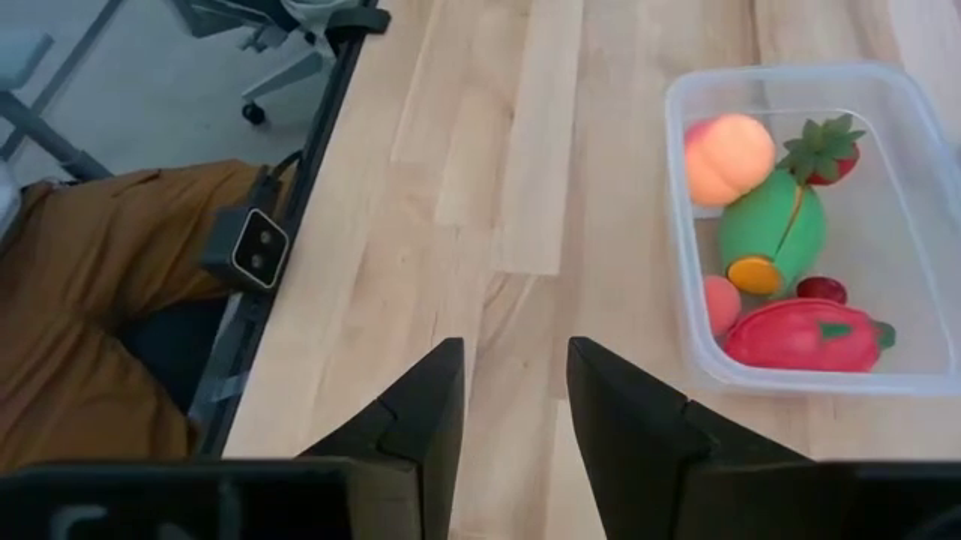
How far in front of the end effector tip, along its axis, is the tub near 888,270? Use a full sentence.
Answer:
The tub near 888,270 lies ahead of the gripper tips, along the gripper axis, by 0.135 m.
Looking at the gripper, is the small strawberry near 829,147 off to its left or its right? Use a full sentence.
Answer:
Horizontally, the small strawberry near 829,147 is offset from the gripper to the right.
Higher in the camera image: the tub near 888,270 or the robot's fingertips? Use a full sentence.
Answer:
In the camera image, the tub near 888,270 appears higher than the robot's fingertips.
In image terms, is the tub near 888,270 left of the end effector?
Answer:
No.
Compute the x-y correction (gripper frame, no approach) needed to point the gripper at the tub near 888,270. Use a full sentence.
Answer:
The in-plane displacement from the gripper axis to the tub near 888,270 amounts to 0.197 m to the right and 0.029 m down.
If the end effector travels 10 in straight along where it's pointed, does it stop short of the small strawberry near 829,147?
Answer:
No.
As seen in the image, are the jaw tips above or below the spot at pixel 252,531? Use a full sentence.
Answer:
The jaw tips appear above the spot at pixel 252,531 in the image.
